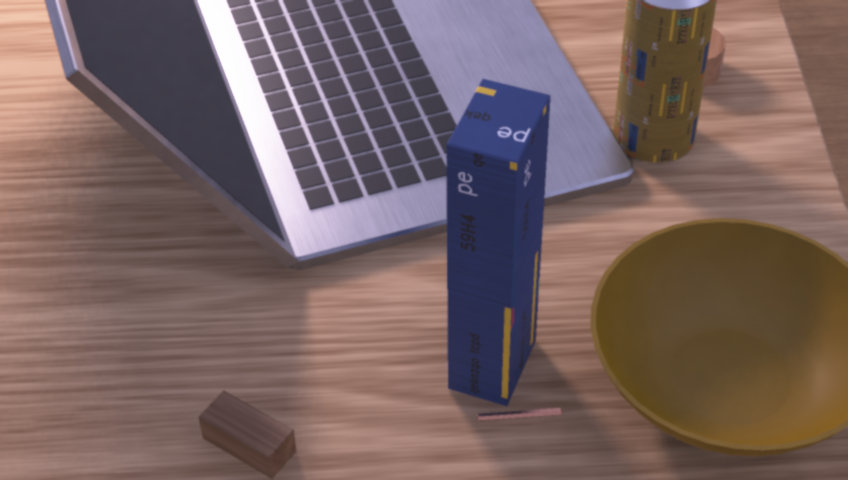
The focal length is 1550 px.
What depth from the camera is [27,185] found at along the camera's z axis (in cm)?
99.2

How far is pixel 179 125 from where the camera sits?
0.87 metres

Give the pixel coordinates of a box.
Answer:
(495, 237)

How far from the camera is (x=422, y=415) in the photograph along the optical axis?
86.5cm

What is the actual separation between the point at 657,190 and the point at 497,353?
0.20m

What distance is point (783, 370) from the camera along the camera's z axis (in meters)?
0.88

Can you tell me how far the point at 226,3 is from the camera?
3.595ft

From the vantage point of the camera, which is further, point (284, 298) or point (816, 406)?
point (284, 298)

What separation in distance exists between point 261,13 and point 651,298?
1.203 ft

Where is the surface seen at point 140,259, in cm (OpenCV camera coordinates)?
(-17.4, 1.2, 94.8)

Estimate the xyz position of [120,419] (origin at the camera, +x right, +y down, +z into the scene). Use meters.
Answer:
(-0.170, 0.101, 0.866)

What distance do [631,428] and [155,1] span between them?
0.41 m

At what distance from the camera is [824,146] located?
3.298 ft

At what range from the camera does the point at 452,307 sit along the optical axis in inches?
32.35

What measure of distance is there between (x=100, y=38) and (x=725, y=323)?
1.279ft

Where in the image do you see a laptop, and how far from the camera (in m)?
(326, 106), 1.021 m

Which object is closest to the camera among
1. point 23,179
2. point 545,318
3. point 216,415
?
point 216,415

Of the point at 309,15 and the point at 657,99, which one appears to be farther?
the point at 309,15

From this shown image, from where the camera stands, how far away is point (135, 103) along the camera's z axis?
0.83 meters
